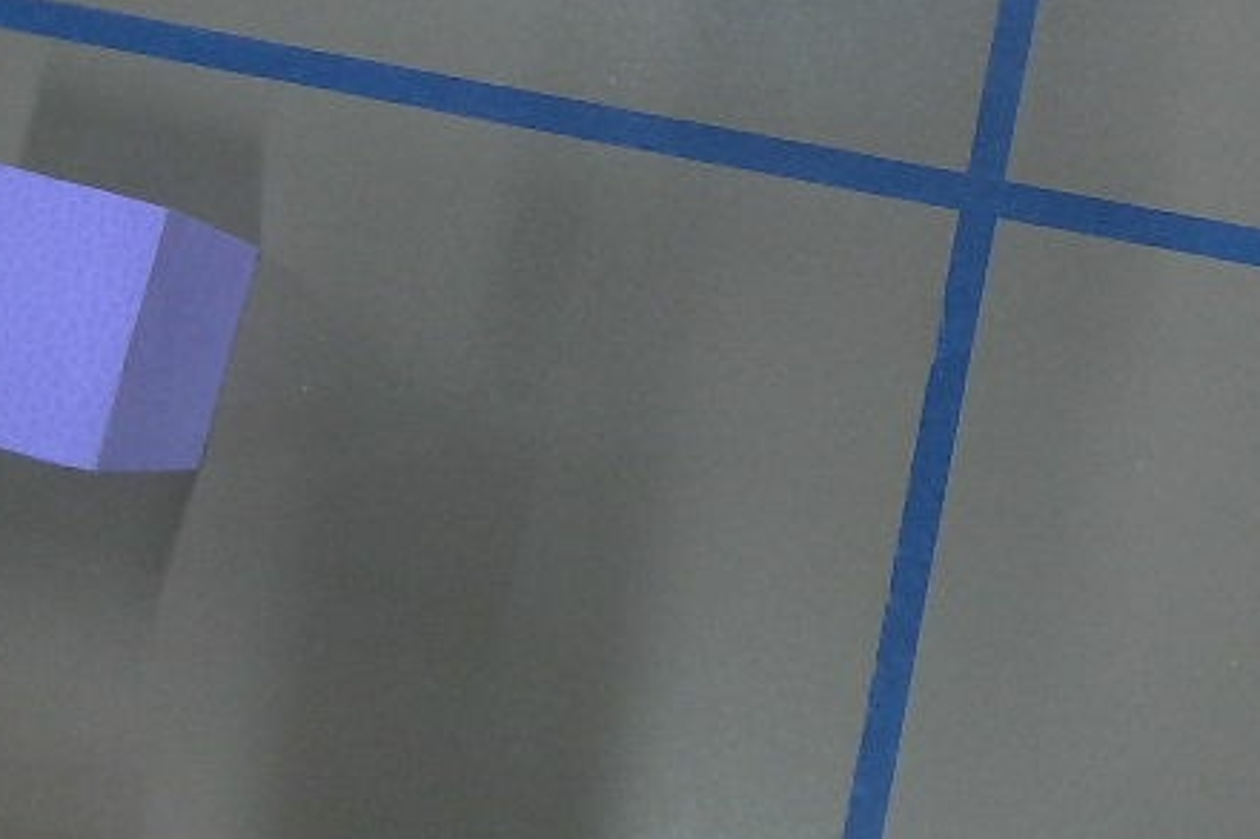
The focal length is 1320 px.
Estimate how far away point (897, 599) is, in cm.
34.2
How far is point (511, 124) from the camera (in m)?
0.352
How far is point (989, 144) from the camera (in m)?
0.350
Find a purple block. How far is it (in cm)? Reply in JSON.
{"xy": [50, 319], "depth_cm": 28.9}
